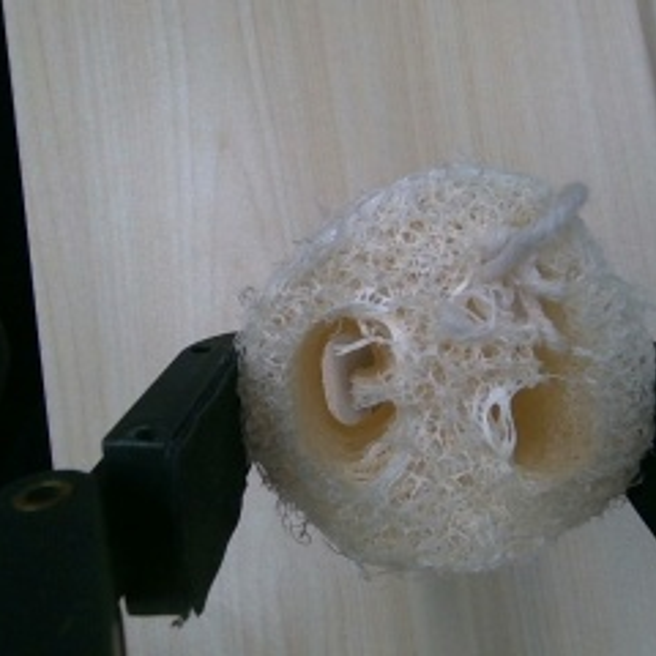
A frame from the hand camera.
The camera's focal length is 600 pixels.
How wide must the gripper open to fit around the pale loofah sponge? No need to be exact.

0.05 m

